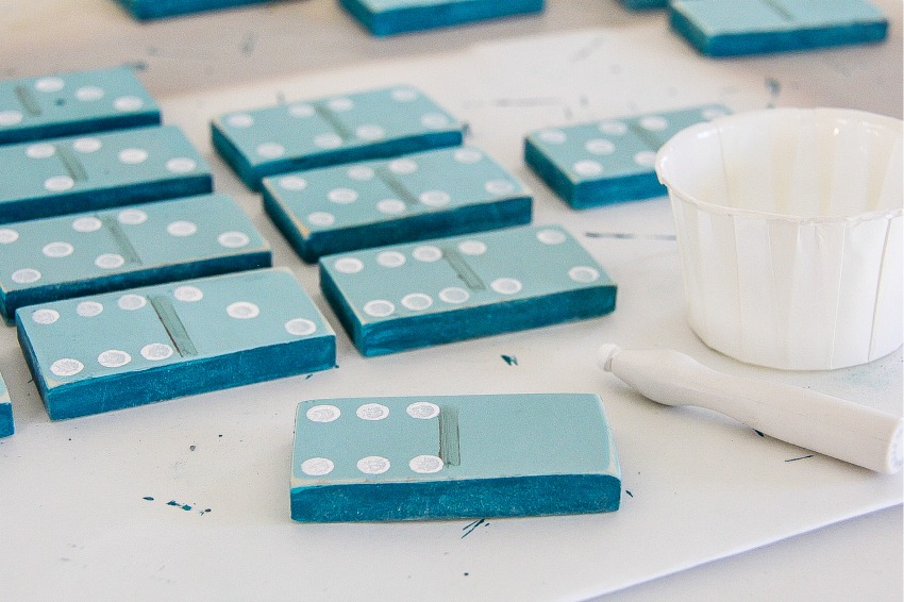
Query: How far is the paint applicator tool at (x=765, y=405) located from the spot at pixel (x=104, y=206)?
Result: 141mm
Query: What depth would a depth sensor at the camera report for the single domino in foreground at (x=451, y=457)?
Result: 297mm
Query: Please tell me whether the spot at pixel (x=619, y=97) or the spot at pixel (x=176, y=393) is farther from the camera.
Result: the spot at pixel (x=619, y=97)
